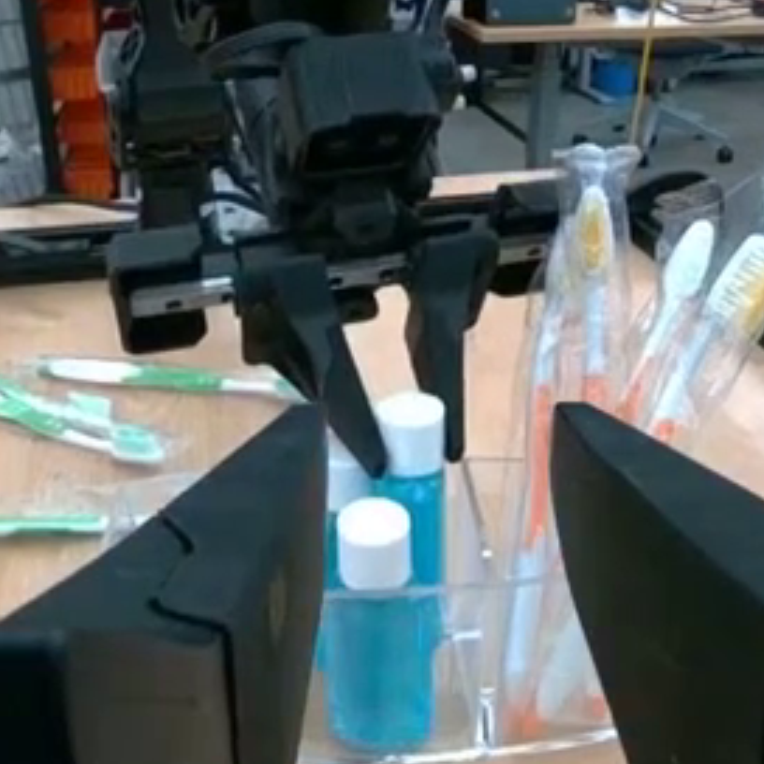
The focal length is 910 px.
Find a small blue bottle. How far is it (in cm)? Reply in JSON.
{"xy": [380, 624], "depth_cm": 28.4}
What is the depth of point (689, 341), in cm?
30.5
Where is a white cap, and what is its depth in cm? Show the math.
Pixel: (374, 518)
Endpoints: (374, 498), (374, 588)
Size in pixels = 588 - 498 = 90 px
Real size ≈ 2.7 cm
Depth = focal length * real size / size in pixels = 910 * 2.7 / 90 = 27.3 cm
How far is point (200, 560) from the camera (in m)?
0.067
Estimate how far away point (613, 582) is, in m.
0.086
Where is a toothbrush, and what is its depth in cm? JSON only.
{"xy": [742, 296], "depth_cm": 28.9}
